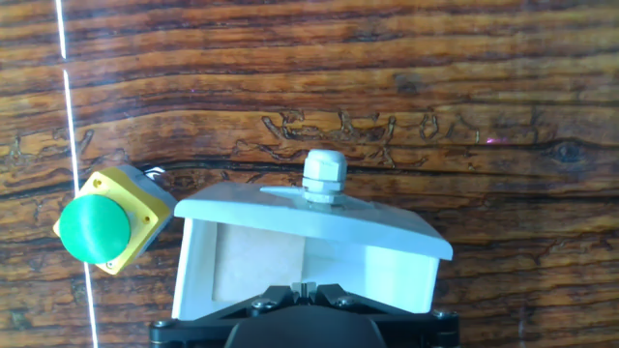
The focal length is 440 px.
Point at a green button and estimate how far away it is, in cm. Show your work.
Pixel: (95, 227)
Edges: (69, 204), (119, 254)
Size in pixels = √((119 − 69)² + (254 − 204)²) = 71 px
True size ≈ 5.8 cm
Distance = focal length × true size ÷ size in pixels = 440 × 5.8 ÷ 71 = 35.9 cm
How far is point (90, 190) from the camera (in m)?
0.383
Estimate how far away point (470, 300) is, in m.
0.456
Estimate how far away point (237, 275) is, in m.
0.288
